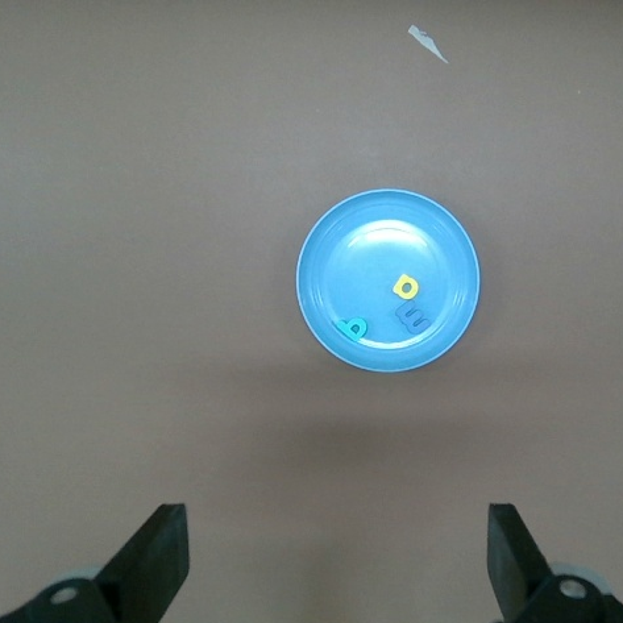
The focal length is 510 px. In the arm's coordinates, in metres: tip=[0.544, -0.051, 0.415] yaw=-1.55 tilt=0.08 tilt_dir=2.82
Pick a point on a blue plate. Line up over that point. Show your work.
Blue plate: pixel (386, 264)
Where the gripper would land: (372, 316)
Error right in the image ≈ 0.016 m
Error up in the image ≈ 0.059 m
Image right, in the arm's axes = (cos(yaw), sin(yaw)) = (cos(-1.55), sin(-1.55)) = (0.021, -1.000)
Image up, in the arm's axes = (-sin(yaw), cos(yaw)) = (1.000, 0.021)
Move = error right × image right + error up × image up = 0.016 × (0.021, -1.000) + 0.059 × (1.000, 0.021) = (0.059, -0.015) m
Target = tip + move = (0.544, -0.051) + (0.059, -0.015) = (0.603, -0.066) m
Distance to move = √(0.059² + (-0.015)²) = 0.061 m
Lined up already (within 0.02 m)? 0.061 ≥ 0.02, so no
